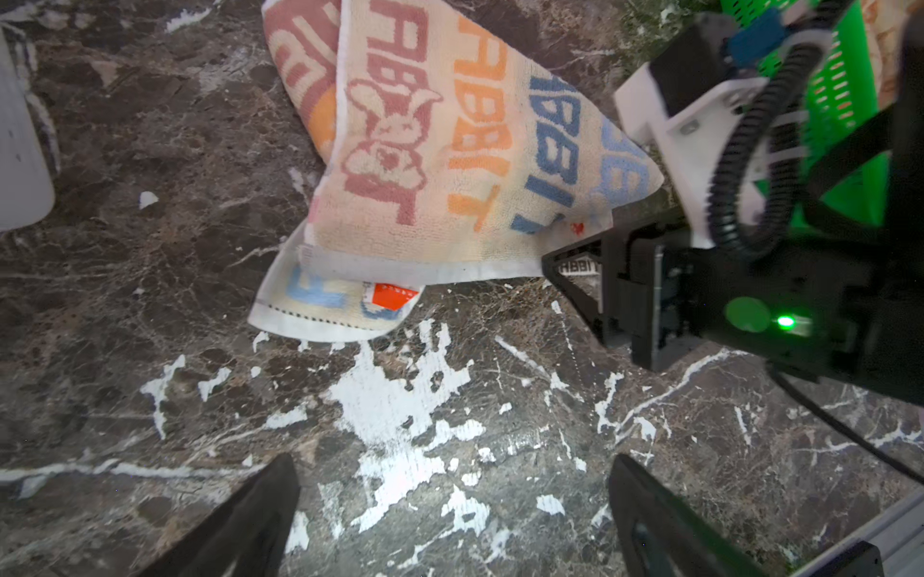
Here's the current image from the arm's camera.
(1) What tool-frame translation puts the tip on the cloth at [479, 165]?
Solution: 2.2 cm to the right, then 6.0 cm up, then 15.8 cm forward
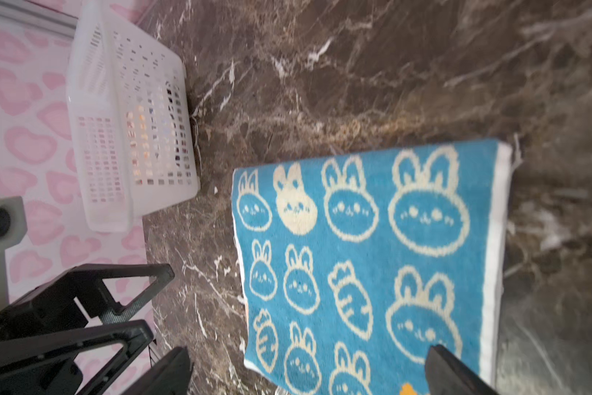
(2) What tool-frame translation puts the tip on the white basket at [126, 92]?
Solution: 20.1 cm to the left, then 8.3 cm up, then 25.1 cm forward
